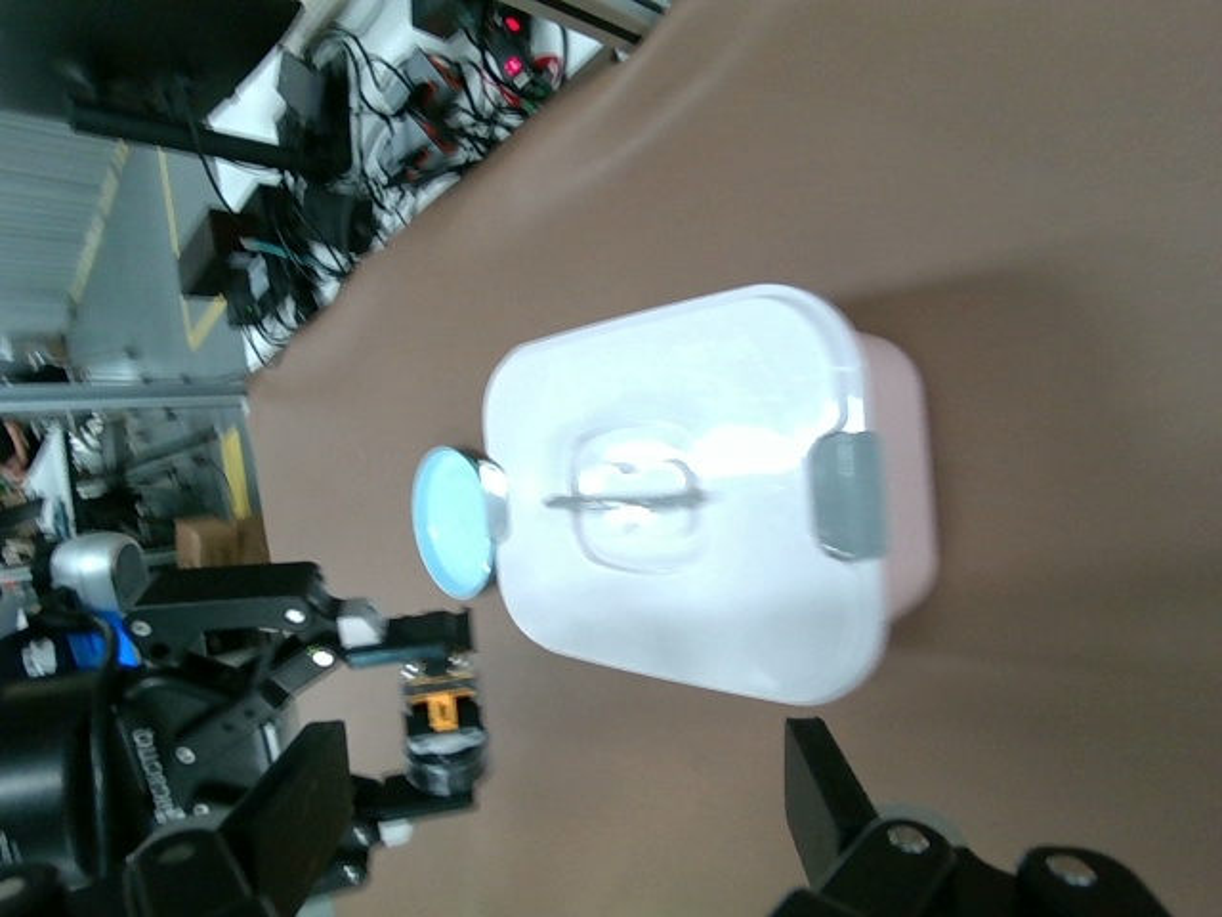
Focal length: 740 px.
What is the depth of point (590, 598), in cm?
52.9
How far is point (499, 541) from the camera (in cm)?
59.8
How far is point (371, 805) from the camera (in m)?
0.344
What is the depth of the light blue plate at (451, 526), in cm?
91.9
